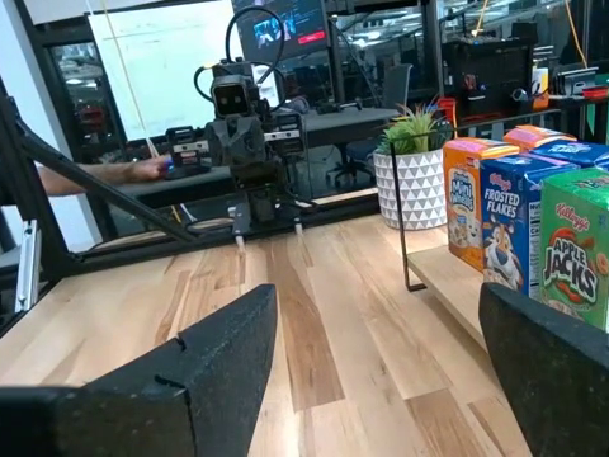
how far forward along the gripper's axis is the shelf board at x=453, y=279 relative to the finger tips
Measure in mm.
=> About 275 mm
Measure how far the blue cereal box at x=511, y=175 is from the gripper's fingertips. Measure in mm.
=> About 235 mm
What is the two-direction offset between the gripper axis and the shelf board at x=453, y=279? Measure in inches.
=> 3.9 in to the right, 5.3 in down
